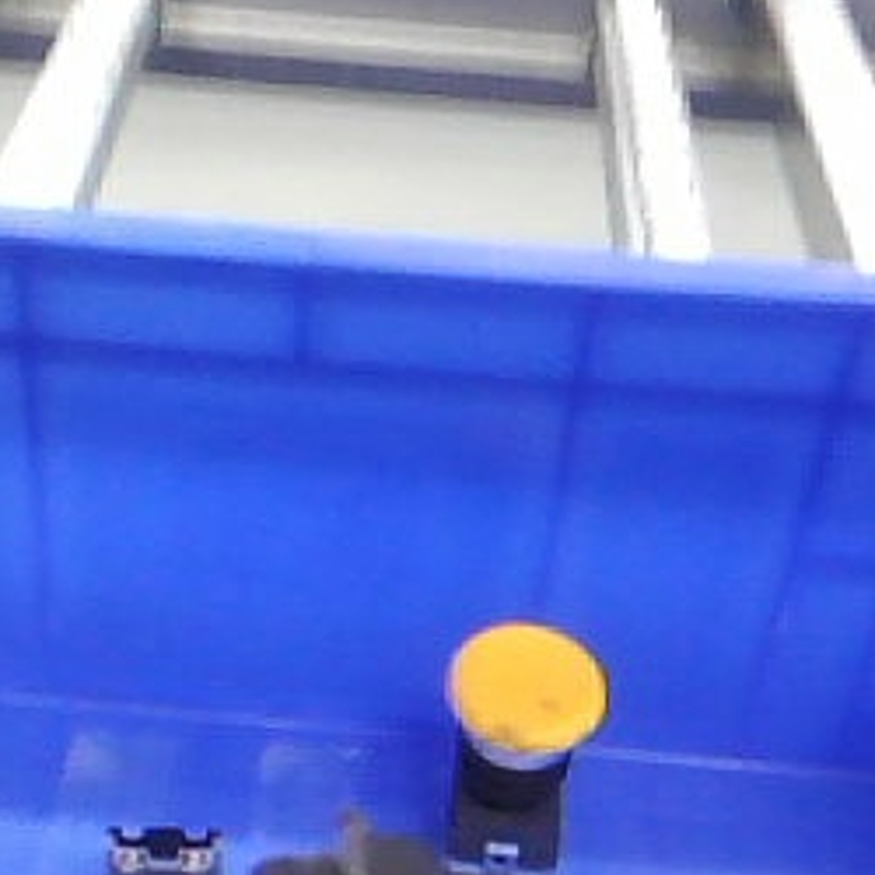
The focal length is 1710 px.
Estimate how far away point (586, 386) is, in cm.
41.2
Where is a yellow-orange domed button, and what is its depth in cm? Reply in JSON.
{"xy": [526, 687], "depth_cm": 40.2}
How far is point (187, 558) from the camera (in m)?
0.455
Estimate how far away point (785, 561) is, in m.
0.439
